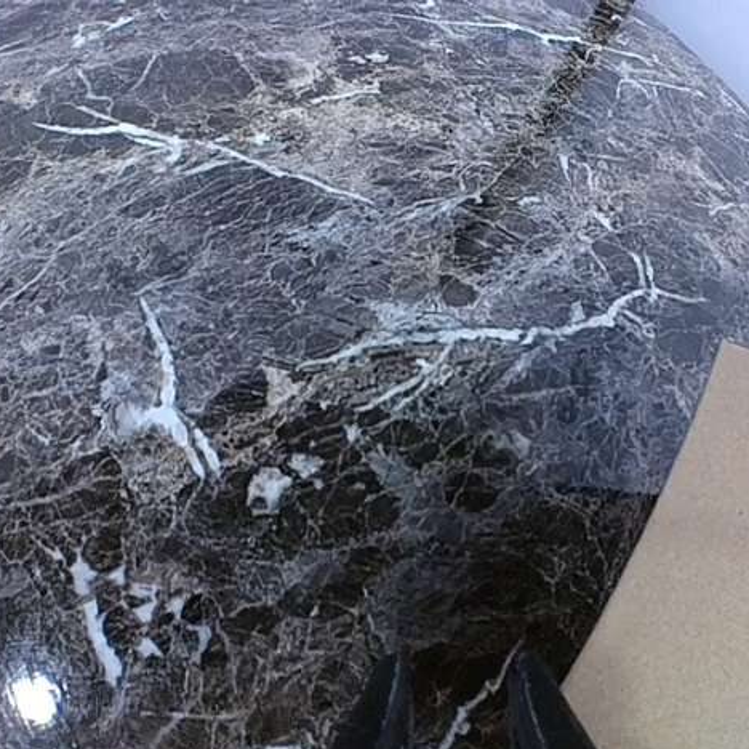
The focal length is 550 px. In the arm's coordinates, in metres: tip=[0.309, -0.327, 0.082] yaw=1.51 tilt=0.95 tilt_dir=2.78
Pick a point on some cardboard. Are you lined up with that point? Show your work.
Cardboard: pixel (732, 652)
Where the gripper would land if it went straight down: (375, 663)
Gap right in the image ~ 0.053 m
Gap up in the image ~ -0.001 m
Image right, in the arm's axes = (cos(yaw), sin(yaw)) = (cos(1.51), sin(1.51)) = (0.061, 0.998)
Image up, in the arm's axes = (-sin(yaw), cos(yaw)) = (-0.998, 0.061)
Move = gap right * image right + gap up * image up = 0.053 * (0.061, 0.998) + (-0.001) * (-0.998, 0.061) = (0.004, 0.053) m
Goal = tip + move = (0.309, -0.327) + (0.004, 0.053) = (0.313, -0.274) m
Length of the move = sqrt(0.004**2 + 0.053**2) = 0.053 m
Lined up (within 0.02 m)? 0.053 >= 0.02, so no
